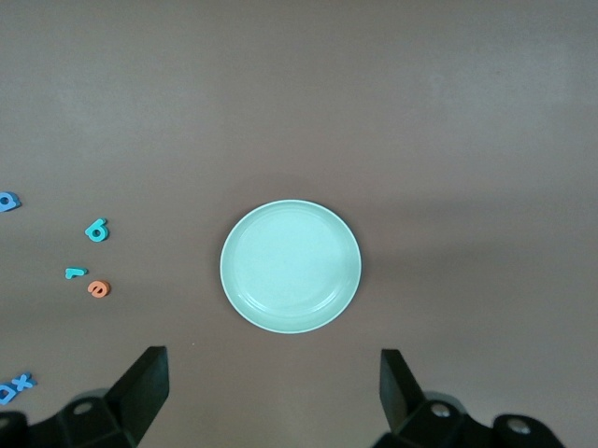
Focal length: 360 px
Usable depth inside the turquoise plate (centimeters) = 2
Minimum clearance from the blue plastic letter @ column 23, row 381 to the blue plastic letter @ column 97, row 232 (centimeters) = 24
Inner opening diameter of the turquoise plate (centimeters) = 19
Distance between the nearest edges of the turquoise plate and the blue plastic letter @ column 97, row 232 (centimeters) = 16
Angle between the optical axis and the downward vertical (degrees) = 12
